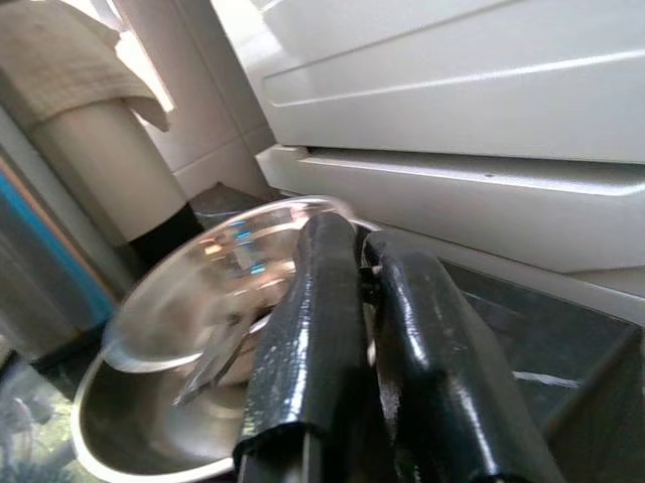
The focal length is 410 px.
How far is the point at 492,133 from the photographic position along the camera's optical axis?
23.8cm

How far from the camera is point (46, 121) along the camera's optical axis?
33.5 cm

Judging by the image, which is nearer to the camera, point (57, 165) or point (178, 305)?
point (178, 305)

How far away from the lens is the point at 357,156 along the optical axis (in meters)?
0.375

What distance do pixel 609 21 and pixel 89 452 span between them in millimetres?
275

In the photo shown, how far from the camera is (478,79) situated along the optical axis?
0.737 feet

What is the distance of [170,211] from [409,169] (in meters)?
0.295

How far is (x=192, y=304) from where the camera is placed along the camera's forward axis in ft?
0.821

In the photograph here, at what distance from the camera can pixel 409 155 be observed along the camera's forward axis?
1.049 ft

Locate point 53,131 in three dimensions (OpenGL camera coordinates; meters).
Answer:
(-0.229, 0.086, -0.337)

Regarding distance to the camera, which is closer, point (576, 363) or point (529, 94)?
point (576, 363)

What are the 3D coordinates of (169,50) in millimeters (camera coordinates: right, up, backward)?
(-229, 273, -595)

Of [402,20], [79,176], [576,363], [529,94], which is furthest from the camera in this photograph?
[79,176]

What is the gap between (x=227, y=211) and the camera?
0.516m

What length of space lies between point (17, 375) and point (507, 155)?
428 millimetres

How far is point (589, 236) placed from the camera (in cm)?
22.0

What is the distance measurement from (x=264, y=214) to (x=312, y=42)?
0.523 ft
